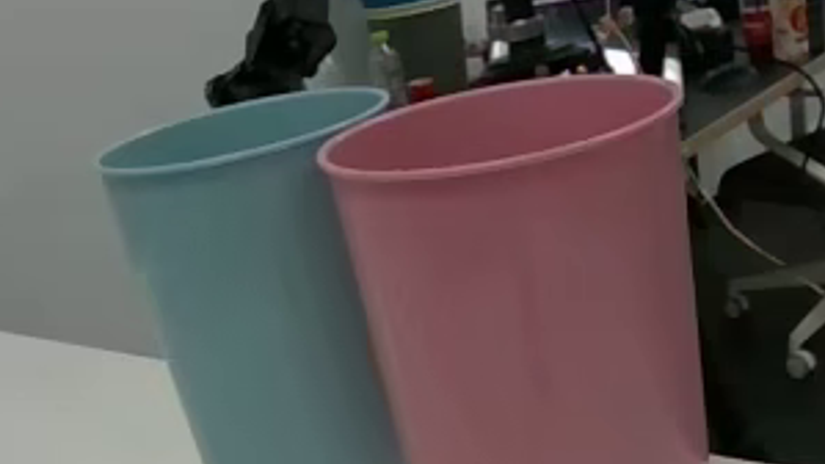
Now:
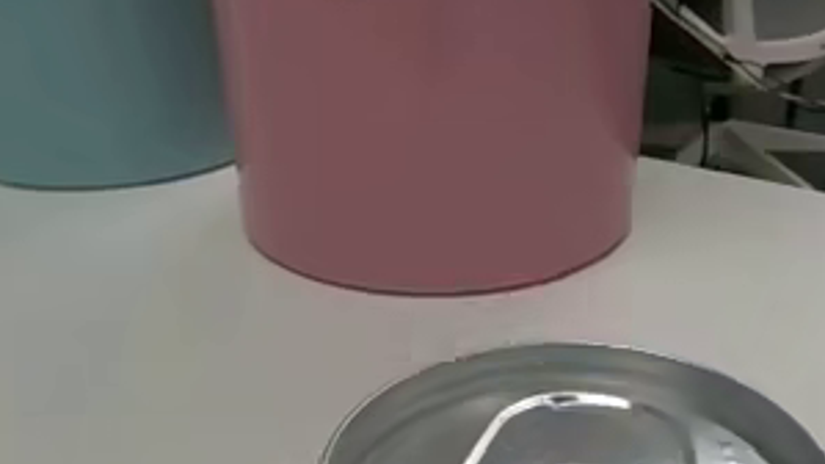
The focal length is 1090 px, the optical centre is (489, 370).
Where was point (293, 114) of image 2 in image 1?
out of view
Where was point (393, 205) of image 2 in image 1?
out of view
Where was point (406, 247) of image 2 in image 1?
out of view
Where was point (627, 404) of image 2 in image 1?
out of view
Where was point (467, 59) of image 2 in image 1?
out of view
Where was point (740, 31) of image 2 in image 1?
out of view
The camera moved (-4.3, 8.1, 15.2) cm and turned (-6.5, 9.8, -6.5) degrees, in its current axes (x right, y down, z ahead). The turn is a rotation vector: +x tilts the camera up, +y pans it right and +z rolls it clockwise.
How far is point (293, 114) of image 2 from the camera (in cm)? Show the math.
In image 1: out of view, so can't triangulate
Depth ≈ 34.4 cm
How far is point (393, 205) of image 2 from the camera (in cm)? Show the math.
In image 1: out of view, so can't triangulate
Depth ≈ 34.8 cm
